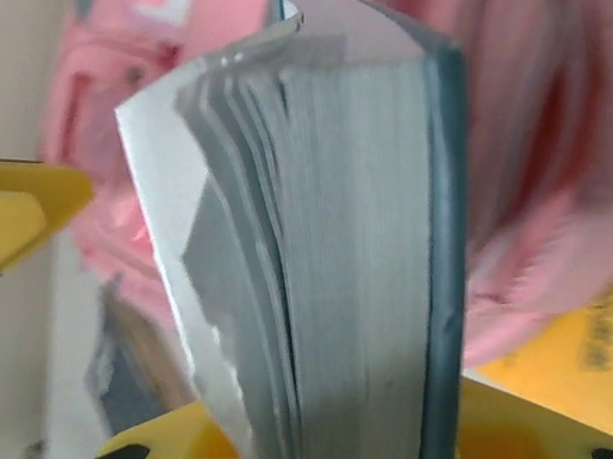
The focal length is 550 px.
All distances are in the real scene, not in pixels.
pixel 92,385–pixel 46,166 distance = 15.9 inches
farther object (pixel 46,166 | pixel 42,352) = pixel 42,352
pixel 506,119 depth value = 6.7 inches
pixel 191,34 range from camera = 12.0 inches
